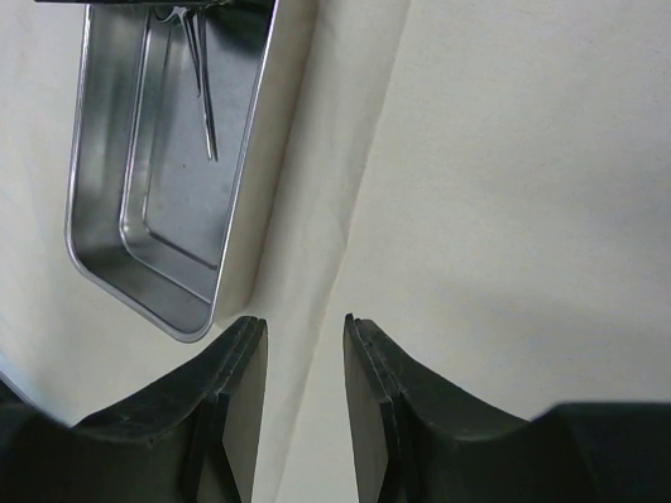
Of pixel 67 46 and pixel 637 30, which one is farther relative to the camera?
pixel 67 46

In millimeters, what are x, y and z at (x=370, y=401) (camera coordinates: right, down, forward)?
(7, 30, 99)

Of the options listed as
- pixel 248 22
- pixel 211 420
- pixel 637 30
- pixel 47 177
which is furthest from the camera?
pixel 47 177

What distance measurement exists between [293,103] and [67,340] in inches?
13.26

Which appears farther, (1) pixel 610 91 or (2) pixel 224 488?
(1) pixel 610 91

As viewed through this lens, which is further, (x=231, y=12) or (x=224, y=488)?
(x=231, y=12)

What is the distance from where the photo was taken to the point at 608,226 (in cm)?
22.0

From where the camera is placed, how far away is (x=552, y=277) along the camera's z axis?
9.21 inches

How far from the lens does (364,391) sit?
109 mm

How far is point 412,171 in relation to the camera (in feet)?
0.857

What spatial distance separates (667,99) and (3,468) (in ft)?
0.796

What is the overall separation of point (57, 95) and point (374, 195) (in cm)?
31.1

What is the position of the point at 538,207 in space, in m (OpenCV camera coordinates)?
(0.093, -0.020, 0.233)

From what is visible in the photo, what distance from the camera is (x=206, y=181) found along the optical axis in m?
0.337

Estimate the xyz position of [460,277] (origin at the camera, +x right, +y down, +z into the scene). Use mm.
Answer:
(63, 13, 256)

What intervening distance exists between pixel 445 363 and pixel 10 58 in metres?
0.465

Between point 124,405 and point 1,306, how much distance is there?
0.554 metres

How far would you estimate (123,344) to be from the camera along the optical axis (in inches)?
16.26

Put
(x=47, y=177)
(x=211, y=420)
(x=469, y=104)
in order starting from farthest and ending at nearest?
(x=47, y=177) → (x=469, y=104) → (x=211, y=420)

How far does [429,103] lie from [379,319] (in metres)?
0.118

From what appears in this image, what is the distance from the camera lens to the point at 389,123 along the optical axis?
0.264 m

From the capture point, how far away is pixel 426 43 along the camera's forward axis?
24.8 cm

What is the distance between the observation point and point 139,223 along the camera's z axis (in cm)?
37.8
